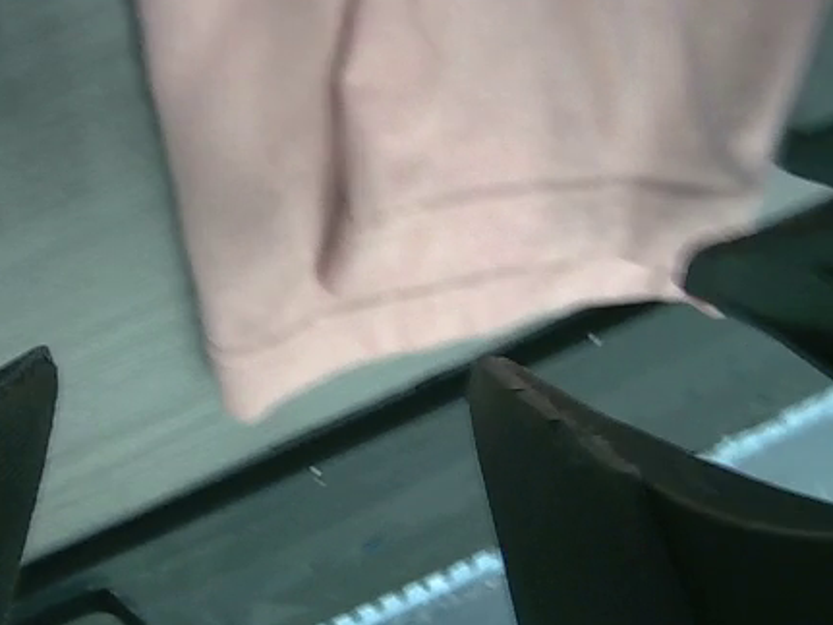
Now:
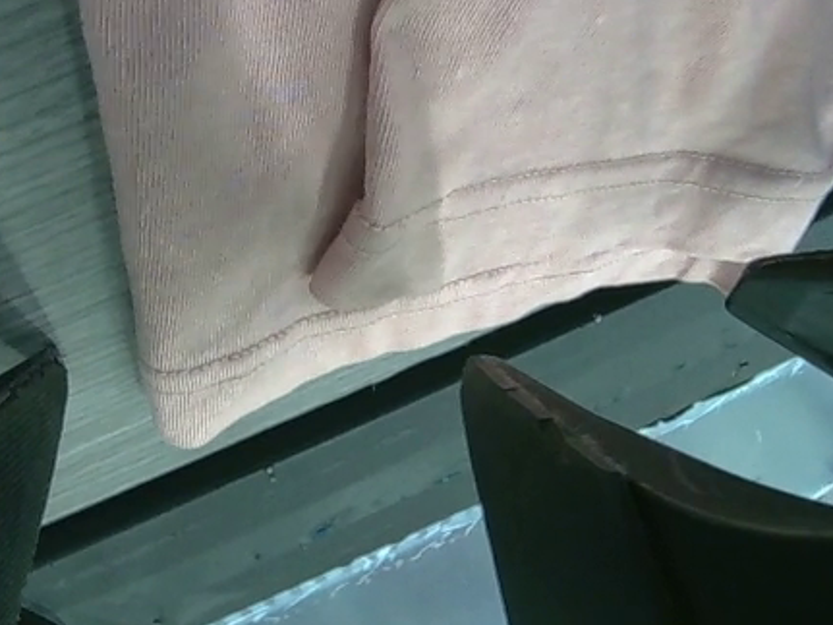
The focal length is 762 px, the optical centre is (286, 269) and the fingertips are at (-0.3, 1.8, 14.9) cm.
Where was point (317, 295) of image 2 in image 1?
[329, 289]
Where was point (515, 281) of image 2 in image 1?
[494, 287]
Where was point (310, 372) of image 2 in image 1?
[333, 360]
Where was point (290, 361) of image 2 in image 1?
[317, 348]
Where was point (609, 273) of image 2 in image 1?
[580, 285]
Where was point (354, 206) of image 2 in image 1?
[345, 216]
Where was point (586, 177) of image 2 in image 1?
[530, 197]
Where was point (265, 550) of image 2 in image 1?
[321, 561]
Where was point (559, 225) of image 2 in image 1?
[519, 237]
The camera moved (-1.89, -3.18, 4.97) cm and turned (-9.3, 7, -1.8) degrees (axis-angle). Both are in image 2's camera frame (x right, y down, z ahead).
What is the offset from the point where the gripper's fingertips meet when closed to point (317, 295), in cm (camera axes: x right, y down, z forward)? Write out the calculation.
In image 1: (329, 289)
Lens distortion: small
With the camera's turn undone = (329, 289) rotated by (9.3, -7, 1.8) degrees = (237, 164)
Shift in y = 164 - 295 = -131 px
Pixels from centre = 164 - 269 = -105 px
Depth = (focal length * move down - pixels from centre * move ahead) / shift = (762 * (-3.18) - (-105) * 4.97) / (-131) = (-2423.16 - (-521.85)) / (-131) = -1901.31 / (-131) = 14.5 cm
Right of the camera = (x - centre x) * depth / focal length = (317 - 286) * 14.5 / 762 = 0.6 cm
Down from the camera = (y - centre y) * depth / focal length = (295 - 269) * 14.5 / 762 = 0.5 cm
Offset = (right, down, depth) - fingertips = (0.6, 0.5, 14.5) - (-0.3, 1.8, 14.9) = (0.9, -1.3, -0.4) cm
Would closing now pinch that exact spot? maybe
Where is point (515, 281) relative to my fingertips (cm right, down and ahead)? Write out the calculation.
In image 1: (494, 287)
Lens distortion: small
With the camera's turn undone = (494, 287) rotated by (9.3, -7, 1.8) degrees = (399, 169)
Shift in x = 399 - 515 = -116 px
Pixels from centre = 399 - 286 = 113 px
Depth = (focal length * move right - pixels from centre * move ahead) / shift = (762 * (-1.89) - 113 * 4.97) / (-116) = (-1440.18 - 561.61) / (-116) = -2001.79 / (-116) = 17.3 cm
Right of the camera = (x - centre x) * depth / focal length = (515 - 286) * 17.3 / 762 = 5.2 cm
Down from the camera = (y - centre y) * depth / focal length = (281 - 269) * 17.3 / 762 = 0.3 cm
Offset = (right, down, depth) - fingertips = (5.2, 0.3, 17.3) - (-0.3, 1.8, 14.9) = (5.5, -1.5, 2.4) cm
Would closing now pinch that exact spot? no
